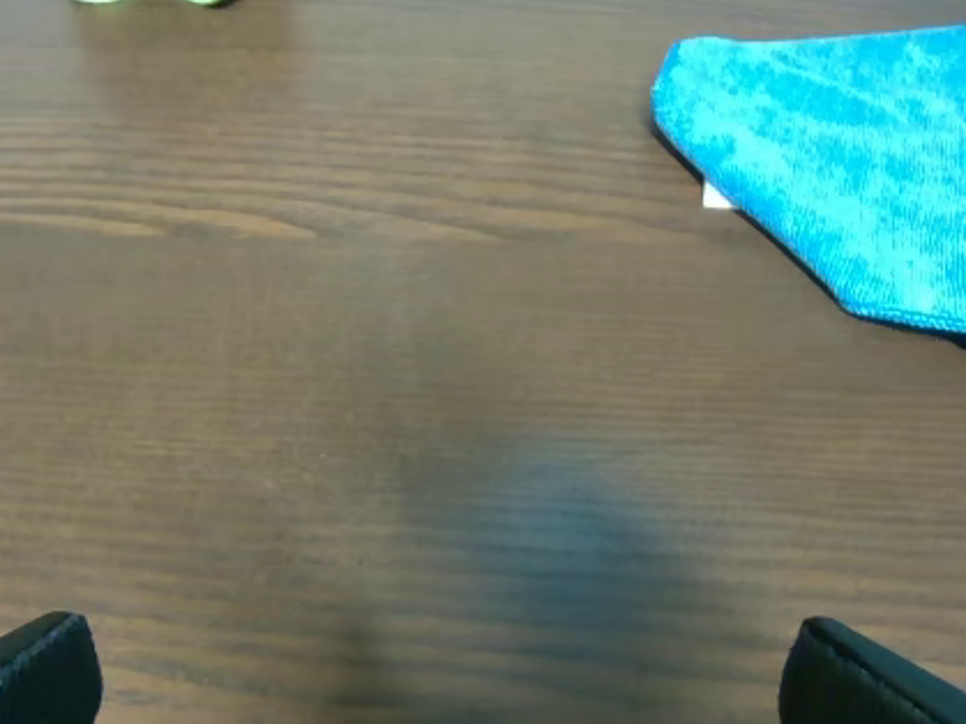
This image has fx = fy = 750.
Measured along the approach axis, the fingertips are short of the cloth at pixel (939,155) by 11 inches.
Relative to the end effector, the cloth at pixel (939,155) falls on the right.
